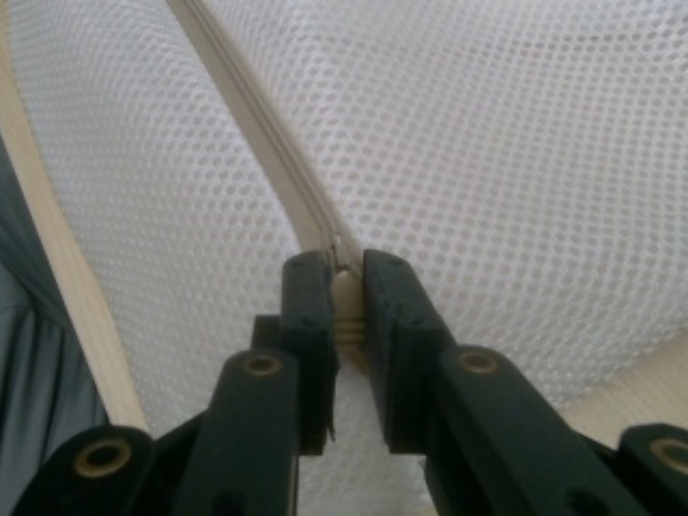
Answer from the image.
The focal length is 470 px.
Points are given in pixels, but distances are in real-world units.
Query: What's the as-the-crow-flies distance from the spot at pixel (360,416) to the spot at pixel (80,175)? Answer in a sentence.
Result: Taking depth into account, the spot at pixel (360,416) and the spot at pixel (80,175) are 13.4 cm apart.
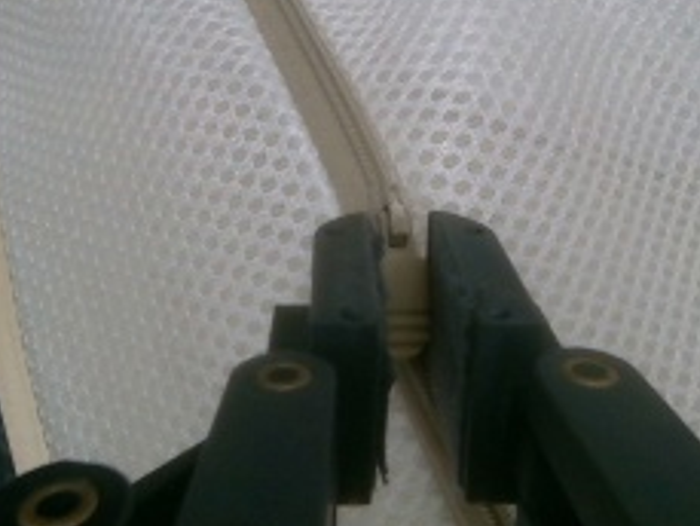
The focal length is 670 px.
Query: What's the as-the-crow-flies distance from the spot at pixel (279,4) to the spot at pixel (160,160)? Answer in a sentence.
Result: Taking depth into account, the spot at pixel (279,4) and the spot at pixel (160,160) are 4.6 cm apart.
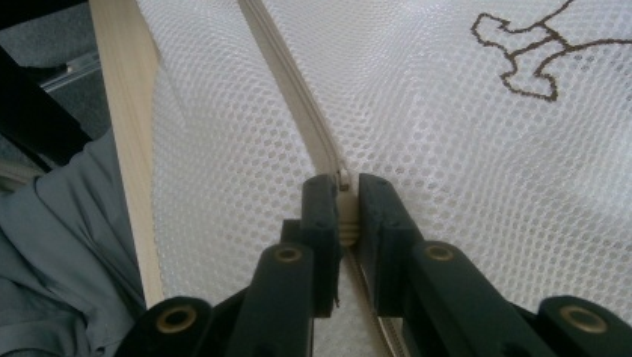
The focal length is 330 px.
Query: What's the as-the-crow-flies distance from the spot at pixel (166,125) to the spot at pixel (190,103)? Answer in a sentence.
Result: Taking depth into account, the spot at pixel (166,125) and the spot at pixel (190,103) are 2.5 cm apart.
